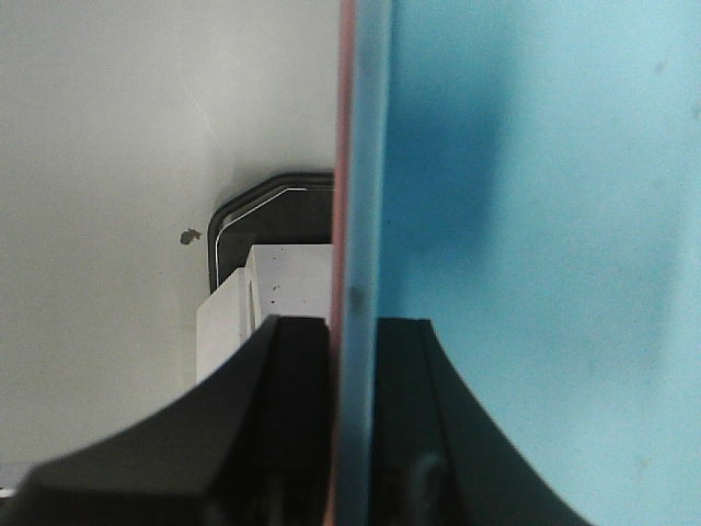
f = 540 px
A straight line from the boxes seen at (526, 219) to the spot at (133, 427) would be 0.126 m long.
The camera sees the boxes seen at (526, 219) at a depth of 0.162 m.
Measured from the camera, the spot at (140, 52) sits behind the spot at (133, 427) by 0.822 m.
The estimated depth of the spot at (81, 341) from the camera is 0.989 m.
